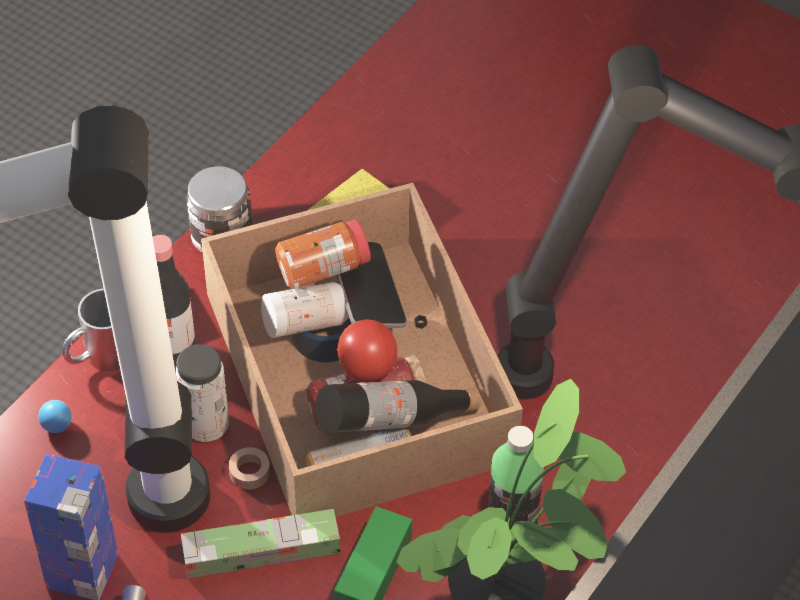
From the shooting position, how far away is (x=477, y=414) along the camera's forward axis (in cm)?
265.7

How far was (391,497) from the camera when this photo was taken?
2.57m

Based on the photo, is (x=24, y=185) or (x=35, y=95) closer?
(x=24, y=185)

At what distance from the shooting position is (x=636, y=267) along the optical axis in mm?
2818

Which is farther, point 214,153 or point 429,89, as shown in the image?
point 214,153

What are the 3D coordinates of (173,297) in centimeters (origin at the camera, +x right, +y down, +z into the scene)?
(-29.0, -0.3, 258.7)

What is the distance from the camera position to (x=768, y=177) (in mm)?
2924

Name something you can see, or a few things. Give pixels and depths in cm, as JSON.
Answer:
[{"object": "phone", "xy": [373, 291], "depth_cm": 267.8}]

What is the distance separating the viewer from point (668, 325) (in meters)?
2.75

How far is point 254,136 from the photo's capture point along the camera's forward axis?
4125mm

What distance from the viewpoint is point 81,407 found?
266.3 centimetres

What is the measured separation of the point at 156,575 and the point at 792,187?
91.0 centimetres

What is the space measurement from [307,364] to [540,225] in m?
0.41

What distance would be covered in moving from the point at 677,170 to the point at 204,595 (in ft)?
3.14

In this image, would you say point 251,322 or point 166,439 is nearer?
point 166,439

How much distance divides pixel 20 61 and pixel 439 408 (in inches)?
77.97

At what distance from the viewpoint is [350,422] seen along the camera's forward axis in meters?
2.50

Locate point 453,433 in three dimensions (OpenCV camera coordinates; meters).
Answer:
(0.066, 0.166, 2.508)
